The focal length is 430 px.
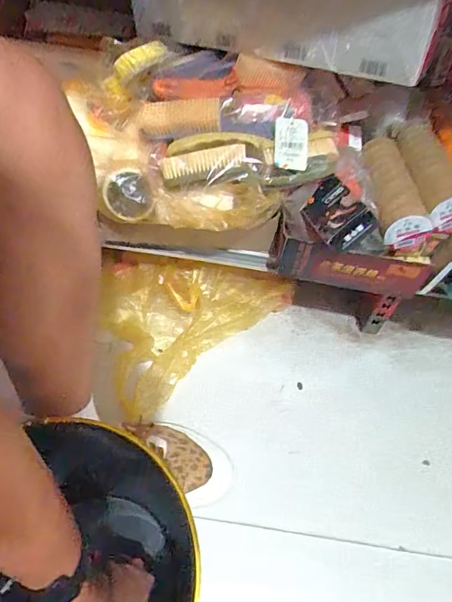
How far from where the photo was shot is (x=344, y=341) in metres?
0.74

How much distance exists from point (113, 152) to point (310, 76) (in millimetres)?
281

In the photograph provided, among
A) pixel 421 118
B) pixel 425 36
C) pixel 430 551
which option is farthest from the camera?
pixel 421 118

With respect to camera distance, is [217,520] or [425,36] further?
[217,520]

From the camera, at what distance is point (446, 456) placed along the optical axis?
646mm

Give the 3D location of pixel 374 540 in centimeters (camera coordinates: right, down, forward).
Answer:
(19.9, 32.1, 57.6)

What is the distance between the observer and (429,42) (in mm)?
510

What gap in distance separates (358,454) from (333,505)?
86 mm

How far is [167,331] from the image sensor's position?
72.5cm

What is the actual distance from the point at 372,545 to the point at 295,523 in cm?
10.4

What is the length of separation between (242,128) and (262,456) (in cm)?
45.9

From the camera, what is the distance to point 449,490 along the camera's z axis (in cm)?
62.0

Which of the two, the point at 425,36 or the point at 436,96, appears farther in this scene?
the point at 436,96

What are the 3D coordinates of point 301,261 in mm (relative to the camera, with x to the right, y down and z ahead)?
(101, -52, 573)

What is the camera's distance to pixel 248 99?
1.859 ft

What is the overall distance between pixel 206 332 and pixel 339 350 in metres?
0.23

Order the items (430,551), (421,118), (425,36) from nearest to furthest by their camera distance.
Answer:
(425,36)
(430,551)
(421,118)

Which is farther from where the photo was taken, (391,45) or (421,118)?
(421,118)

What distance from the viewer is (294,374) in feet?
2.30

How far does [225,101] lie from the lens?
54.7 centimetres

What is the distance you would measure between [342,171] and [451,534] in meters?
0.51

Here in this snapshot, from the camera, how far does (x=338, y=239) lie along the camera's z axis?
50.9cm

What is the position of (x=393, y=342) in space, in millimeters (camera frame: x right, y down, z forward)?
(292, 72, 750)
